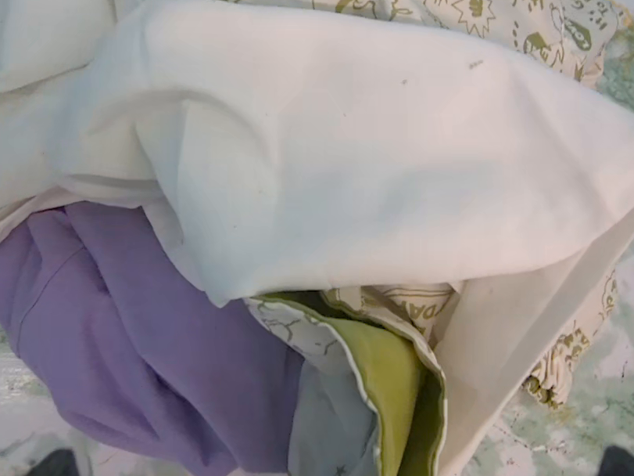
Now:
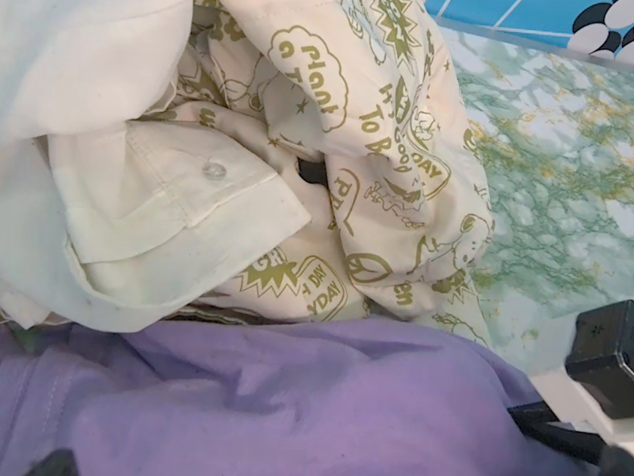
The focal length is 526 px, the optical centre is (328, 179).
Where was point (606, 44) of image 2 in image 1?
out of view
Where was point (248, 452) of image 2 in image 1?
hidden
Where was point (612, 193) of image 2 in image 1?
out of view
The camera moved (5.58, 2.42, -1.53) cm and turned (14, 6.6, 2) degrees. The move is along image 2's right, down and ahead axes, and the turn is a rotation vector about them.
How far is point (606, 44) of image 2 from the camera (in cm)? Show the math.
Match in image 1: out of view, so can't triangulate
Estimated depth ≈ 73.4 cm
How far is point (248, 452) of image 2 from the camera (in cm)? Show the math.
Match in image 1: hidden, so can't triangulate
Estimated depth ≈ 26.0 cm
